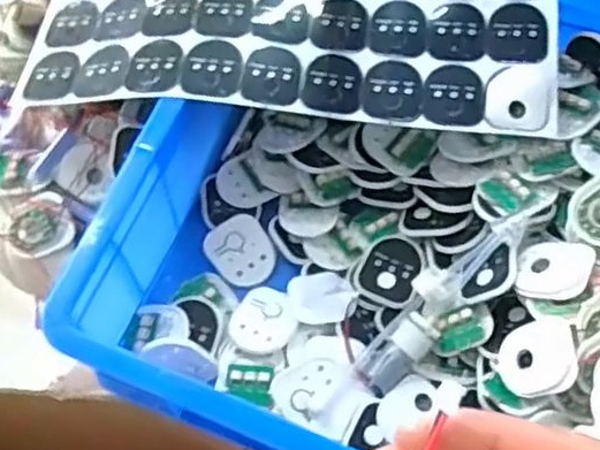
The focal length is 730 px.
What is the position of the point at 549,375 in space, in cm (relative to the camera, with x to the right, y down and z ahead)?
(16.4, 9.9, 48.2)

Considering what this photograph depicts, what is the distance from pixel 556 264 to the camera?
1.712 ft

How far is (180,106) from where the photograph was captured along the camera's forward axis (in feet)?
1.810

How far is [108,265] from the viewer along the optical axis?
51.5 centimetres

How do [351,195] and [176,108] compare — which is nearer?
[176,108]

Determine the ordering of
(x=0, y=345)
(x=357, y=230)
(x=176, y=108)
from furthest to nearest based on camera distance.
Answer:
(x=0, y=345) → (x=357, y=230) → (x=176, y=108)

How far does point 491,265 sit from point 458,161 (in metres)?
0.093

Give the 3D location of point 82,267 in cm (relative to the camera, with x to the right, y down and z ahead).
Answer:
(-14.5, 2.8, 49.3)

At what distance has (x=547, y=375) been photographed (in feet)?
1.584

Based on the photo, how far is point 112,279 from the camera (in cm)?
53.0

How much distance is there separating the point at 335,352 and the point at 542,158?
21.9 cm

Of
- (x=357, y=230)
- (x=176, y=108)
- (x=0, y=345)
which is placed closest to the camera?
(x=176, y=108)

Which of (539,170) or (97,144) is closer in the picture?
(539,170)

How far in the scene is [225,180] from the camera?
634mm

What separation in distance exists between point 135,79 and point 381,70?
19.3 cm

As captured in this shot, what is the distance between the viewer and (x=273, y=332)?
0.573 meters

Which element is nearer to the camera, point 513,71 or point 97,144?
point 513,71

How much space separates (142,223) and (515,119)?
28.7cm

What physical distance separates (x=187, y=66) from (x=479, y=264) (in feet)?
0.888

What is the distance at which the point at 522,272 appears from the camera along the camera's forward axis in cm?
52.9

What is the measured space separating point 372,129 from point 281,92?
0.302 ft

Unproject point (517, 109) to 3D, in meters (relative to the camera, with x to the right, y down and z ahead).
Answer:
(0.161, -0.085, 0.537)

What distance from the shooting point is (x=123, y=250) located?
535 millimetres
